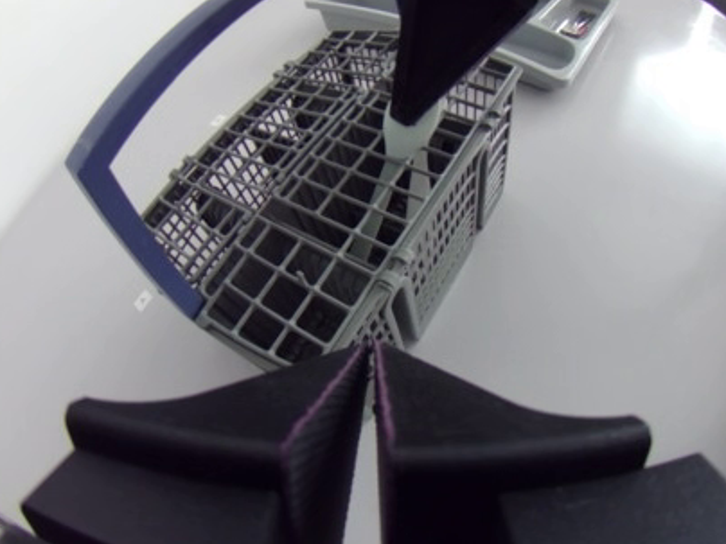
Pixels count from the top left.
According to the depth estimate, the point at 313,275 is eighteen centimetres from the camera.
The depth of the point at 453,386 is seven centimetres.
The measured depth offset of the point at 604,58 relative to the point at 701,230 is twelve centimetres.
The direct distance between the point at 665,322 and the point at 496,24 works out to twenty-five centimetres.
